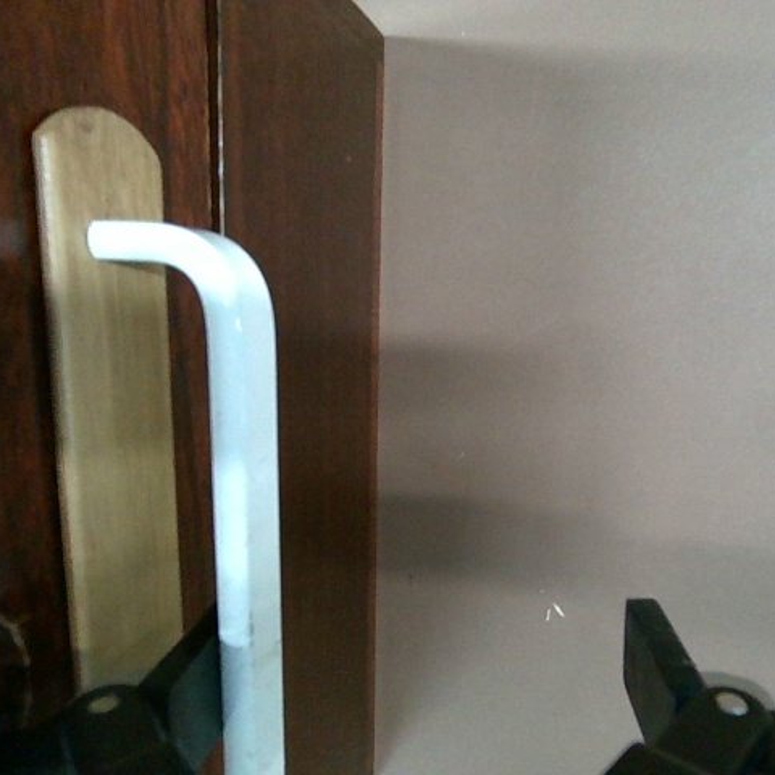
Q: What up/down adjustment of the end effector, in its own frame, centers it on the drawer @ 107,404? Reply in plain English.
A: Seen from the wrist camera, the drawer @ 107,404 sits off the gripper axis vertically, at 0.063m up.
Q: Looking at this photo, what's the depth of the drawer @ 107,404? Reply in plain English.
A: The distance from the camera to the drawer @ 107,404 is 0.126m.
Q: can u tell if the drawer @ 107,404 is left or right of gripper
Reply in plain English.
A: The side of the gripper that the drawer @ 107,404 is on is the left.
